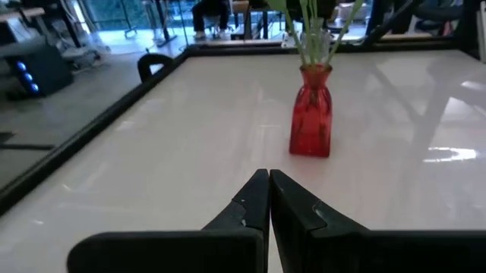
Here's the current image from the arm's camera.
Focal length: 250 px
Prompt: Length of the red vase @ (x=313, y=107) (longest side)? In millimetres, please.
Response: Approximately 109 mm.

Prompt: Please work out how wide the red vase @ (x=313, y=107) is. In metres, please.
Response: My estimate is 0.044 m.

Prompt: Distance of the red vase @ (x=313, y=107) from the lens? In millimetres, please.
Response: Around 293 mm.

